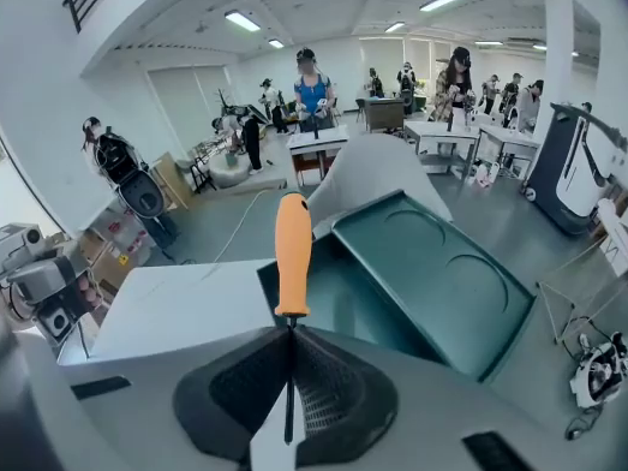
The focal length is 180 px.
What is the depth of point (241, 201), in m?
2.041
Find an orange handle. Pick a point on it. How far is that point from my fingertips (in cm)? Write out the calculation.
Where the fingertips would meet: at (284, 324), depth ~ 10.7 cm
Orange handle: at (293, 220), depth ~ 11.8 cm
Forward = object depth - fingertip depth = 11.8 - 10.7 = 1.1 cm
Right of the fingertips ~ 0.6 cm
Down from the fingertips ~ -6.5 cm
Total distance = sqrt(forward**2 + right**2 + down**2) = sqrt(1.1**2 + 0.6**2 + (-6.5)**2) = 6.6 cm
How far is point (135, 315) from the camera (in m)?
0.294
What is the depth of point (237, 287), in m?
0.293
